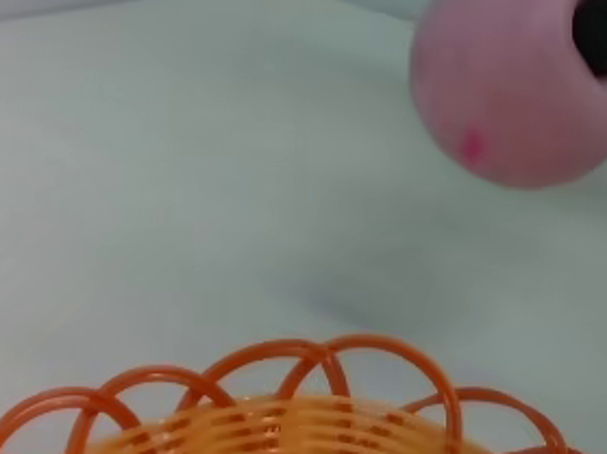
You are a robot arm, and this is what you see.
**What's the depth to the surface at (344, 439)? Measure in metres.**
Roughly 0.314 meters.

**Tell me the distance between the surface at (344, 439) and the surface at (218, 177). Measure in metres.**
Estimated: 0.225 meters.

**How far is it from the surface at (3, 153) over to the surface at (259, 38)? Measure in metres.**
I'd say 0.258 meters.

